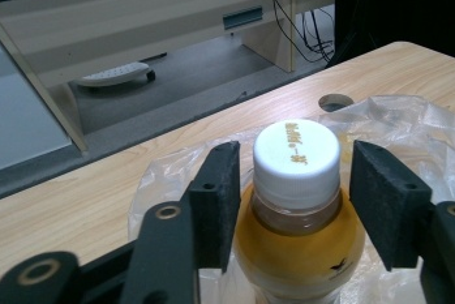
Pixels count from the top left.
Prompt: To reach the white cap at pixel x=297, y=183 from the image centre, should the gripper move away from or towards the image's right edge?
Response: Towards.

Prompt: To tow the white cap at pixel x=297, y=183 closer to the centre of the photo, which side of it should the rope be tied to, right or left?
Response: Left.

